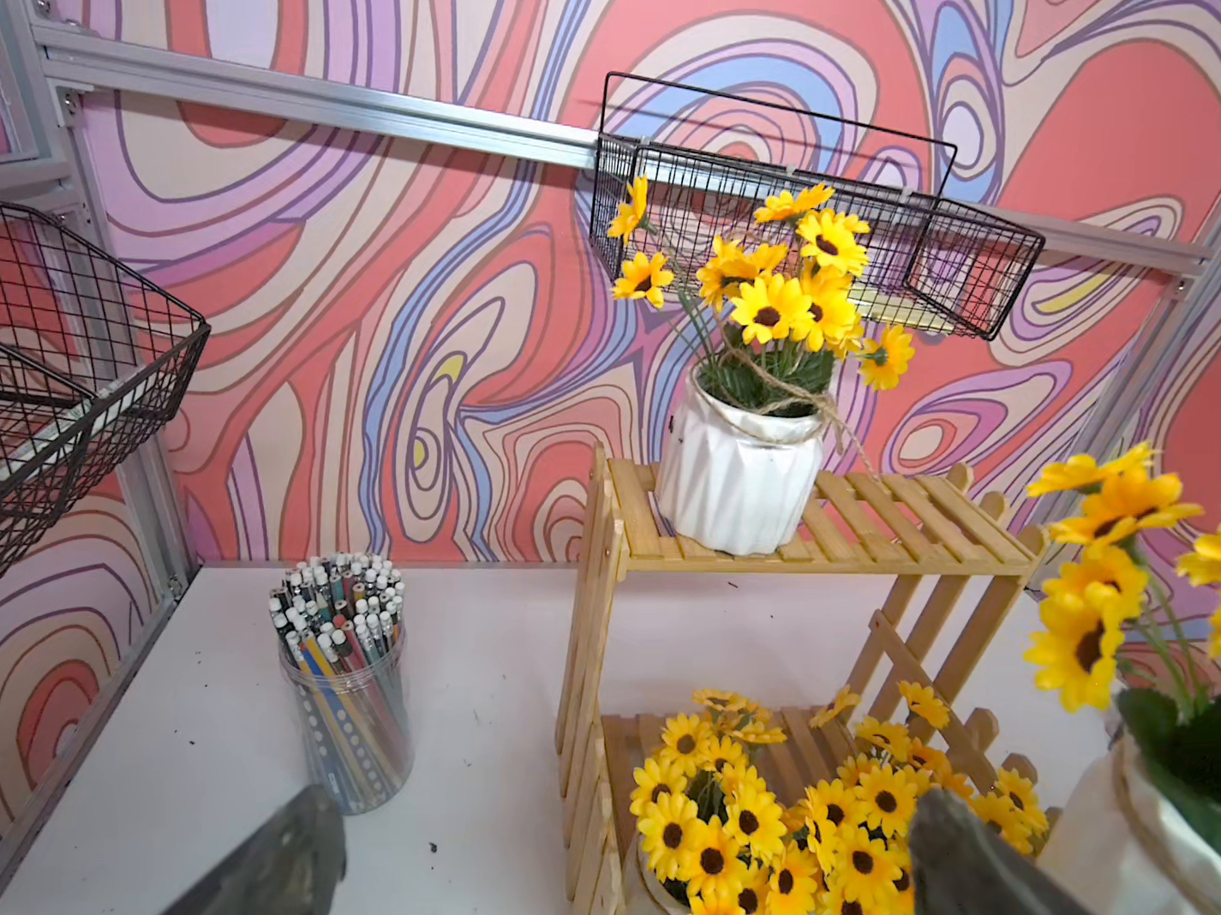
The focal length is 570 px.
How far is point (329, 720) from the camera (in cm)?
40.5
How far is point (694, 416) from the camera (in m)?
0.317
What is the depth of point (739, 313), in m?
0.263
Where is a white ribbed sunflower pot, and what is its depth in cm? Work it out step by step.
Location: (740, 465)
Edge pixels: (663, 448), (809, 496)
Apparent size = √((809 - 663)² + (496 - 448)²) = 154 px
Real size ≈ 8.5 cm
Depth = focal length × real size / apparent size = 570 × 8.5 / 154 = 31.5 cm
